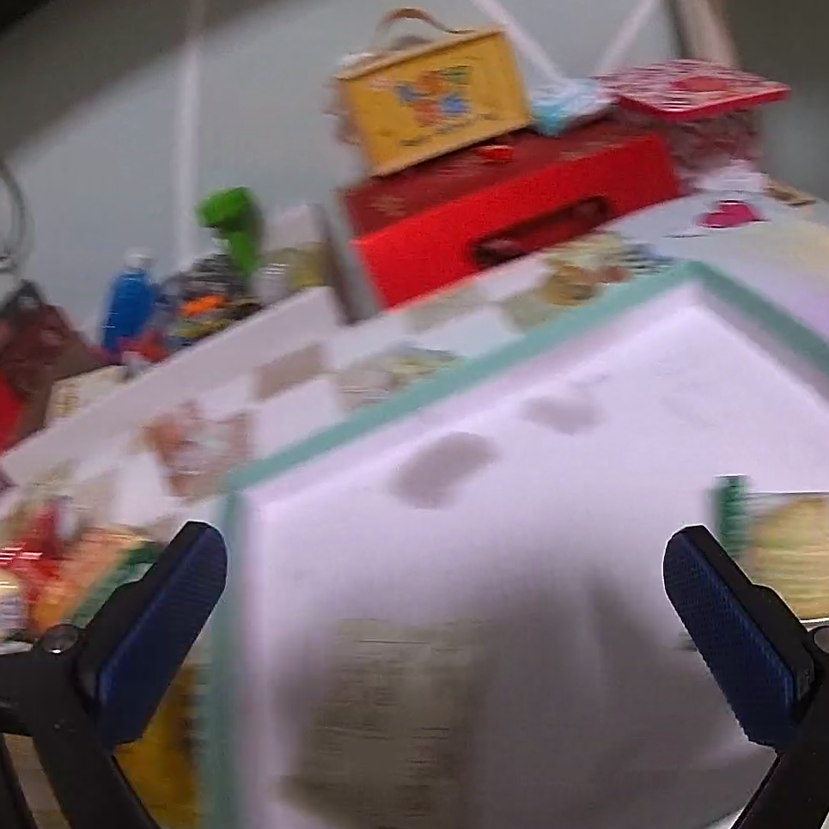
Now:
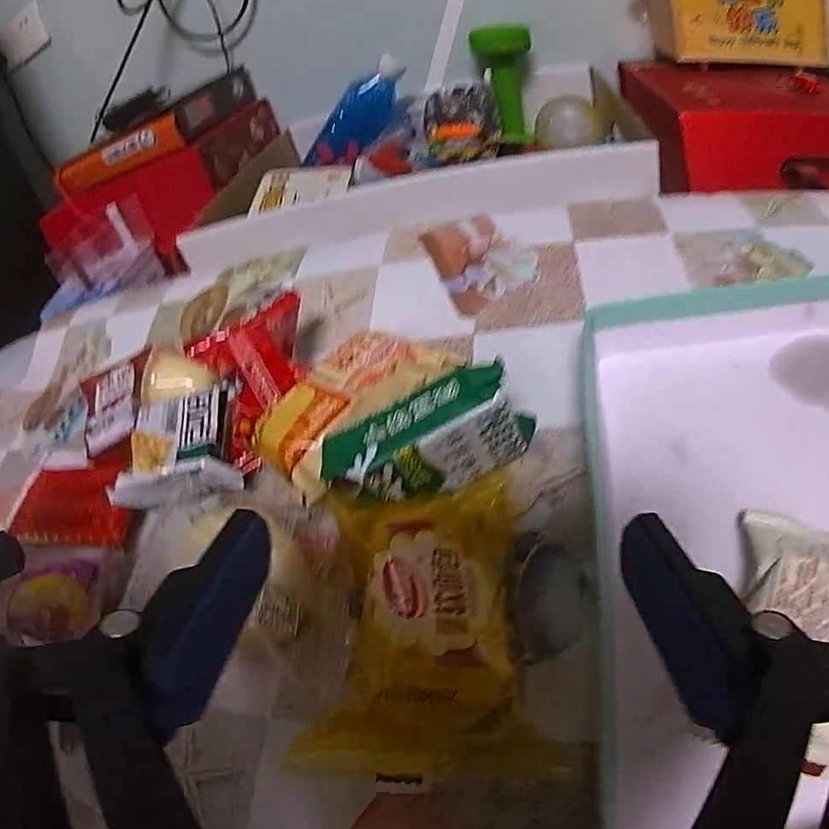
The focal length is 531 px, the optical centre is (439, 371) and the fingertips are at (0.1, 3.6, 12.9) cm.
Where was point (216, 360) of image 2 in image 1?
[11, 566]
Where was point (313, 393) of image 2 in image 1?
[65, 585]
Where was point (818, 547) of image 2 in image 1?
[382, 649]
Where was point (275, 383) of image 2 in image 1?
[44, 579]
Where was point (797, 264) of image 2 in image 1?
[442, 361]
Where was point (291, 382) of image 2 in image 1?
[52, 578]
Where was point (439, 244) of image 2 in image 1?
[160, 433]
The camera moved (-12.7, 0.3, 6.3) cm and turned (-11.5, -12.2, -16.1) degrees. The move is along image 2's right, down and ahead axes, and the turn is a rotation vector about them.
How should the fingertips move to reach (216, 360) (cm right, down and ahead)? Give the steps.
Same point in image 1: (11, 566)
Lens distortion: too large to triangulate
Depth ≈ 24.7 cm
Right of the camera ≈ -11.1 cm
Down from the camera ≈ -0.6 cm
Offset = (right, down, depth) - fingertips = (-11.1, -0.6, 24.7) - (0.1, 3.6, 12.9) = (-11.2, -4.2, 11.8) cm
Is that point where the fingertips would close? no
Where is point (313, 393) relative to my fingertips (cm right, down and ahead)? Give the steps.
Same point in image 1: (65, 585)
Lens distortion: too large to triangulate
Depth ≈ 22.1 cm
Right of the camera ≈ -5.4 cm
Down from the camera ≈ 0.9 cm
Offset = (right, down, depth) - fingertips = (-5.4, 0.9, 22.1) - (0.1, 3.6, 12.9) = (-5.5, -2.7, 9.2) cm
Is that point where the fingertips would close? no
